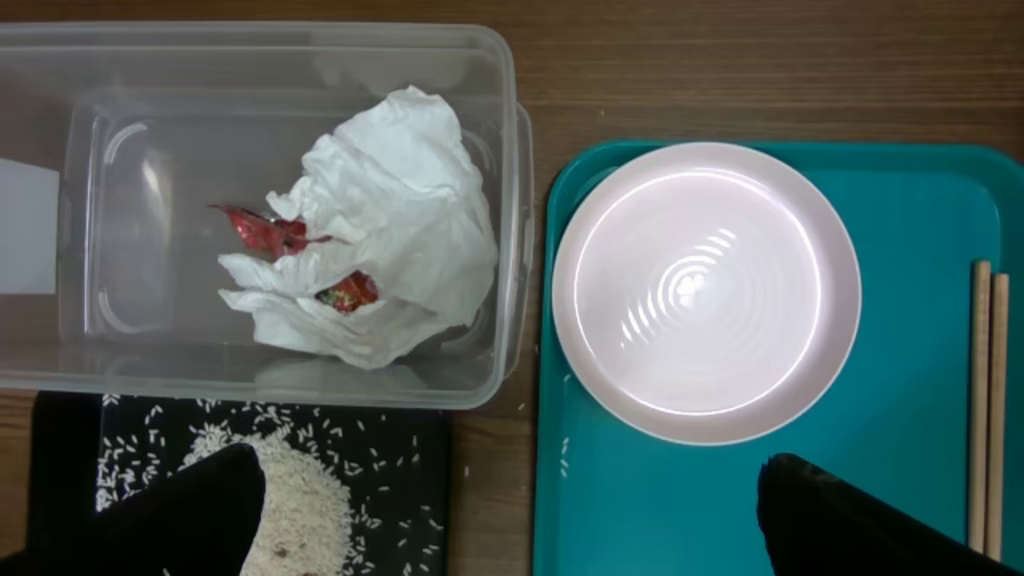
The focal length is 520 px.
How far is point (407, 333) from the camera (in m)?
0.300
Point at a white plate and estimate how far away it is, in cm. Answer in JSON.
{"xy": [706, 288], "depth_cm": 33.2}
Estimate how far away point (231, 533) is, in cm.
8.5
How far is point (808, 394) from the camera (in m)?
0.314
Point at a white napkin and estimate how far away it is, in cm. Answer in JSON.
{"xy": [386, 194], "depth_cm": 32.4}
